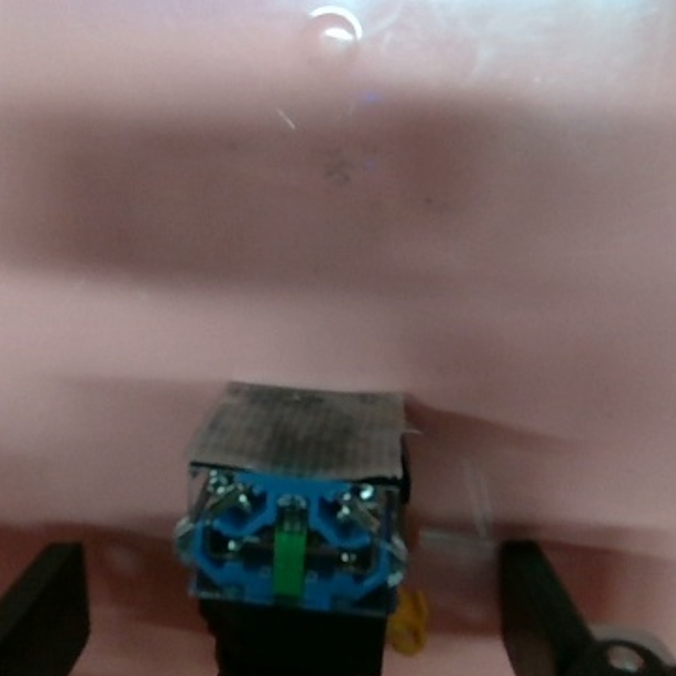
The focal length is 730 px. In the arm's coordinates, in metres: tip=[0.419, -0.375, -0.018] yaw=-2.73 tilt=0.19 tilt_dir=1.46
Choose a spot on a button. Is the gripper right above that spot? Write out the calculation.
Button: at (294, 572)
Where the gripper would land: (293, 566)
Gap right in the picture ≈ 0.006 m
Gap up in the picture ≈ 0.027 m
Picture right, in the arm's axes = (cos(yaw), sin(yaw)) = (cos(-2.73), sin(-2.73)) = (-0.916, -0.400)
Picture up, in the arm's axes = (-sin(yaw), cos(yaw)) = (0.400, -0.916)
Move = gap right * picture right + gap up * picture up = 0.006 * (-0.916, -0.400) + 0.027 * (0.400, -0.916) = (0.005, -0.027) m
New position = tip + move = (0.419, -0.375) + (0.005, -0.027) = (0.424, -0.402) m
Distance to move = sqrt(0.005^2 + (-0.027)^2) = 0.027 m
Lined up (within 0.02 m)? 0.027 >= 0.02, so no
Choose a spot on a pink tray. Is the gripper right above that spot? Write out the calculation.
Pink tray: at (525, 225)
Where the gripper would land: (293, 566)
Gap right in the picture ≈ 0.046 m
Gap up in the picture ≈ 0.079 m
Picture right, in the arm's axes = (cos(yaw), sin(yaw)) = (cos(-2.73), sin(-2.73)) = (-0.916, -0.400)
Picture up, in the arm's axes = (-sin(yaw), cos(yaw)) = (0.400, -0.916)
Move = gap right * picture right + gap up * picture up = 0.046 * (-0.916, -0.400) + 0.079 * (0.400, -0.916) = (-0.011, -0.091) m
New position = tip + move = (0.419, -0.375) + (-0.011, -0.091) = (0.408, -0.466) m
Distance to move = sqrt((-0.011)^2 + (-0.091)^2) = 0.092 m
Lined up (within 0.02 m)? 0.092 >= 0.02, so no
